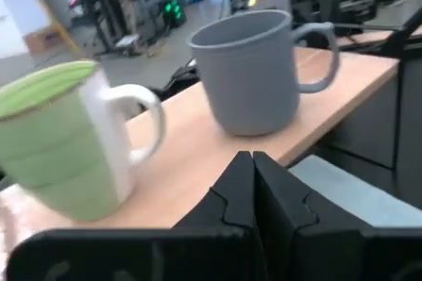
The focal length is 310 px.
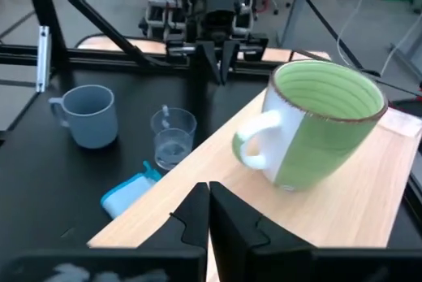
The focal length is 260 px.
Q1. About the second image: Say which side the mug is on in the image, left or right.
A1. Right

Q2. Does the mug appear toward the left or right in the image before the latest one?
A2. Left

